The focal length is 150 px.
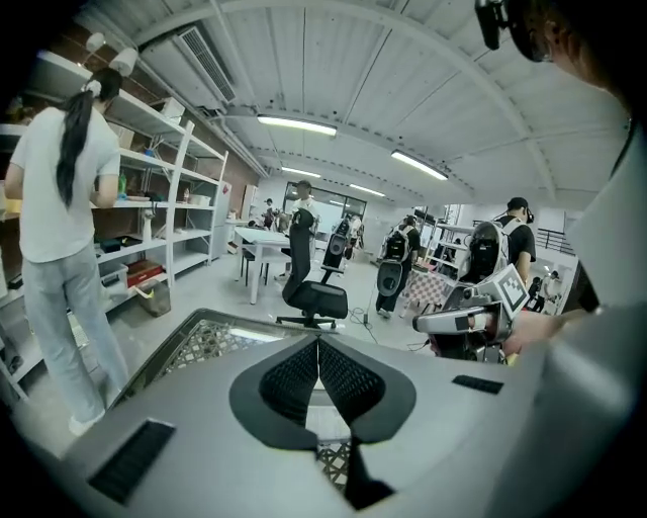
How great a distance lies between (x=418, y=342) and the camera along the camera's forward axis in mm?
1582

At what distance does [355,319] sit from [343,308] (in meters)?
0.900

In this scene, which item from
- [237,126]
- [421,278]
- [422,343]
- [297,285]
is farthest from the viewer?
[237,126]

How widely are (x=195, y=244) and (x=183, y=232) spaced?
0.651m

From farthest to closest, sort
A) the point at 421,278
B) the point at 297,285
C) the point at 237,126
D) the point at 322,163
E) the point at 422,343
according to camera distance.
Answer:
the point at 322,163
the point at 237,126
the point at 421,278
the point at 422,343
the point at 297,285

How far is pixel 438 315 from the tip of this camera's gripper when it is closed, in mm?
165

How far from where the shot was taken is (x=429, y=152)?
1.994 m

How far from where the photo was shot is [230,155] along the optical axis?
287.9 centimetres

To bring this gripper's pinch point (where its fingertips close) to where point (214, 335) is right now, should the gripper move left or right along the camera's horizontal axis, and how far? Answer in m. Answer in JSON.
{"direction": "left", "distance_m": 0.366}

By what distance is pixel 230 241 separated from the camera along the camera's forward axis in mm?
3226

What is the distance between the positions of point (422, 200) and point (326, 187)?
10.283ft

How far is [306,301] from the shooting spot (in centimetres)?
116.3

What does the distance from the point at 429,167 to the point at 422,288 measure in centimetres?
197.4

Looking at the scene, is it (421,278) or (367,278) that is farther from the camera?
(367,278)

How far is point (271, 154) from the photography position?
3.517 metres

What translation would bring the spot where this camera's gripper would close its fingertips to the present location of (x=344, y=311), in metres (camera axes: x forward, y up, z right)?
(1.025, -0.349, 0.189)

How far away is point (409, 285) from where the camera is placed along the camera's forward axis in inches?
78.08

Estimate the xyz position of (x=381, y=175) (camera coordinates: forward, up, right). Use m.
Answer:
(3.683, 2.295, 1.719)

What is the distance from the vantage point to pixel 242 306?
5.196ft

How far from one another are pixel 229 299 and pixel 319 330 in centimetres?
146.9

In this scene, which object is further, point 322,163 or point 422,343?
point 322,163

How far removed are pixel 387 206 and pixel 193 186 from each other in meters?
5.204

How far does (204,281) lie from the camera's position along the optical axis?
5.842 feet

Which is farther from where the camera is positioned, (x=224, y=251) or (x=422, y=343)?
(x=224, y=251)

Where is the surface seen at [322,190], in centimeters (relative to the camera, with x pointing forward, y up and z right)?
(439.2, 209.0, 12.9)

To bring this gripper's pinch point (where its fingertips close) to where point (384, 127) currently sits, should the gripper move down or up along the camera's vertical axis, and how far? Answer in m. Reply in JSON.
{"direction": "up", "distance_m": 2.099}

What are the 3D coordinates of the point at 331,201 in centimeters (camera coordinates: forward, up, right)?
(444.9, 175.0, 37.4)
